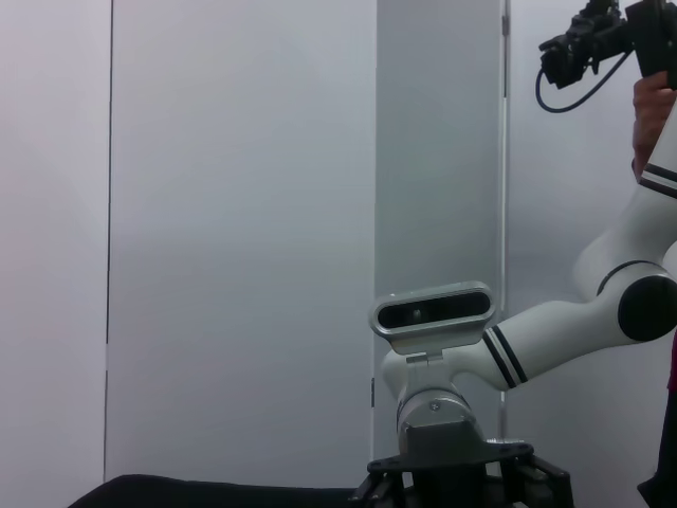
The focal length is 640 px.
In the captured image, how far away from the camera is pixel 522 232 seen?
116.4 cm

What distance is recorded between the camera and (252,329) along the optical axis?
2.934 ft

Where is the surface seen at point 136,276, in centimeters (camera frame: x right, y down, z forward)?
(-26.9, 2.8, 89.5)

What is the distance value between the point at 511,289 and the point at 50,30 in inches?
32.99

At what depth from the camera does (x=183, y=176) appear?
0.91 meters

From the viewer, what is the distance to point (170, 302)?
2.931 feet

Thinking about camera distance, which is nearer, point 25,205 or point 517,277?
point 25,205

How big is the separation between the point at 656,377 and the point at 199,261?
82.1 cm

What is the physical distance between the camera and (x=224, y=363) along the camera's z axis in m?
0.89

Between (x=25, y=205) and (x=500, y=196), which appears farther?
(x=500, y=196)

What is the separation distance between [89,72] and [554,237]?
2.673 ft

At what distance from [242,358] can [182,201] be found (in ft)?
0.77

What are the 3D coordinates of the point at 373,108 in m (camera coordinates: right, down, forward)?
(0.060, -0.210, 0.913)

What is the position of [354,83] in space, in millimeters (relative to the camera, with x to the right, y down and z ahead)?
(33, -246, 914)

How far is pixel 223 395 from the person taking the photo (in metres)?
0.89

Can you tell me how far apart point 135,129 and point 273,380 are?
15.74 inches

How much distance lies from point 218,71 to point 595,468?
0.91m

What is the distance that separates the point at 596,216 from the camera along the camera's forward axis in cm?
117.1

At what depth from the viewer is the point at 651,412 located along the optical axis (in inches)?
45.01

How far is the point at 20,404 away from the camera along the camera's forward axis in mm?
792
